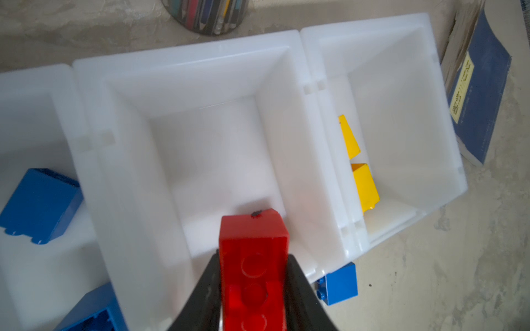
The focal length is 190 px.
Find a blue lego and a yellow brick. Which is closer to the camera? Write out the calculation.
Blue lego: pixel (96, 313), depth ≈ 11.3 cm
Yellow brick: pixel (368, 195), depth ≈ 17.9 cm
Comparison: 11.3 < 17.9
Closer to the camera: blue lego
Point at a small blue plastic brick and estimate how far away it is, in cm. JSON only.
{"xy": [37, 214], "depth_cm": 12.5}
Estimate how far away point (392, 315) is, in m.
0.23
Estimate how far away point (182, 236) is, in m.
0.15
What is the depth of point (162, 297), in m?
0.09
